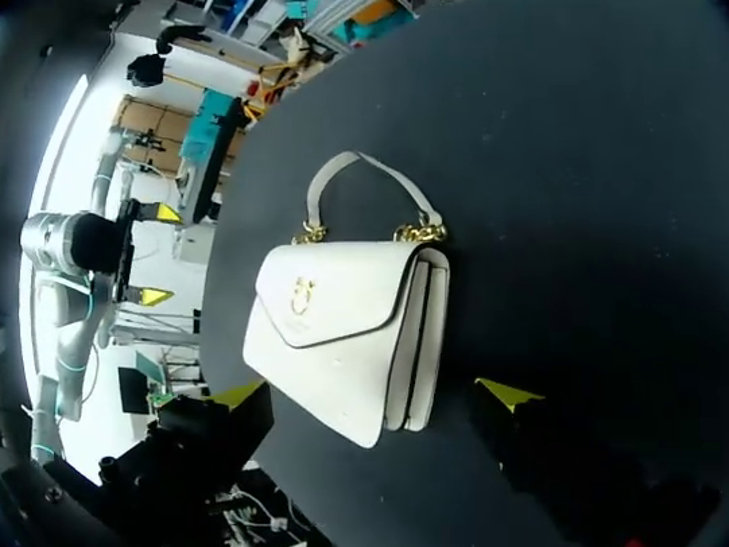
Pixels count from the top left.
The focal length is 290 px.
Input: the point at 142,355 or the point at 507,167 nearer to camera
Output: The point at 507,167.
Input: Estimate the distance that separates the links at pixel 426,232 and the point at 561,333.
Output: 117 mm.
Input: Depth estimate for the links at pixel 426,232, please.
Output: 203 mm.
